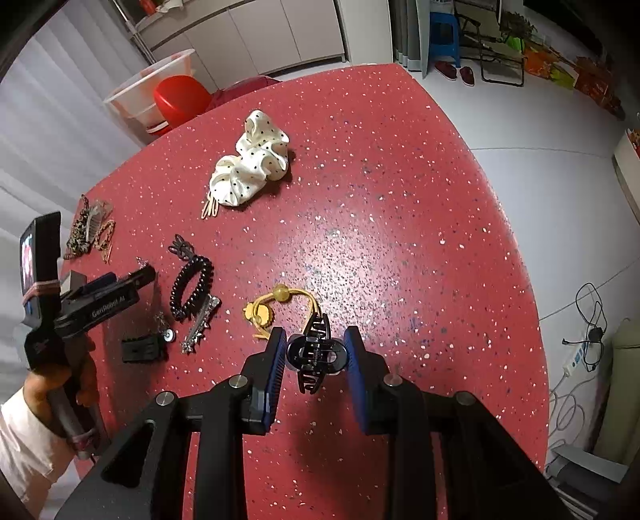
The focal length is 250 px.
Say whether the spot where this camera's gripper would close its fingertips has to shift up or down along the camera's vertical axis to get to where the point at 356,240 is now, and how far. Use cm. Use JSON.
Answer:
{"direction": "up", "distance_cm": 6.3}

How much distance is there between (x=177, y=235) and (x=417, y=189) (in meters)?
0.25

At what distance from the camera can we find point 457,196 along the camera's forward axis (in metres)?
0.19

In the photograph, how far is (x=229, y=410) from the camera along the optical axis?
0.197 feet

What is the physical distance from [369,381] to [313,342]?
4.3 cm

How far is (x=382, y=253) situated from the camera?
0.19 metres

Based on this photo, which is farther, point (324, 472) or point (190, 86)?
point (190, 86)

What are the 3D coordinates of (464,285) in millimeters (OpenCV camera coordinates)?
(119, 10, 168)

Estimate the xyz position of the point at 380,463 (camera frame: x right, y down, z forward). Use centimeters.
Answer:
(5.1, 14.4, 14.1)

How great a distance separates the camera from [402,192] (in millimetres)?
203

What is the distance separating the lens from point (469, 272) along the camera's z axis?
0.557ft

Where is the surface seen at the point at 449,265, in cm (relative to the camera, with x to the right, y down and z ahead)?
(10.8, -0.6, 17.5)

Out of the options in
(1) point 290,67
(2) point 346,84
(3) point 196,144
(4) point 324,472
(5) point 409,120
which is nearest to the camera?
(4) point 324,472

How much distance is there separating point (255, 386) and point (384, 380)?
42 mm

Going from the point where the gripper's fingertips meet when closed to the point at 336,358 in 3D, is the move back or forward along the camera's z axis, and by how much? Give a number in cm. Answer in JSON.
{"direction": "back", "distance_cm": 1.8}

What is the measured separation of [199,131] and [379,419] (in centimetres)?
41.6

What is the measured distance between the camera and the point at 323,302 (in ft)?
0.62

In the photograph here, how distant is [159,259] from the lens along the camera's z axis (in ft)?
0.80

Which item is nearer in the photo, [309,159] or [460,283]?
[460,283]

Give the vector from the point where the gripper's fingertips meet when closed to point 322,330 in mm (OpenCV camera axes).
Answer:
(4, -6, 0)

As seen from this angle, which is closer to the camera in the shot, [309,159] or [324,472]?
[324,472]

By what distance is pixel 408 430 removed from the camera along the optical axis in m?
0.05

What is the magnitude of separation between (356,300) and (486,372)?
0.400 ft

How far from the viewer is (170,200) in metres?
0.27

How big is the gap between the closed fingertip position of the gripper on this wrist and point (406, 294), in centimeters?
8.6

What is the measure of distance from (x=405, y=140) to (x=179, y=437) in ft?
0.94

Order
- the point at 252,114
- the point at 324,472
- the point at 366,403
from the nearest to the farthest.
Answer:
the point at 366,403, the point at 324,472, the point at 252,114
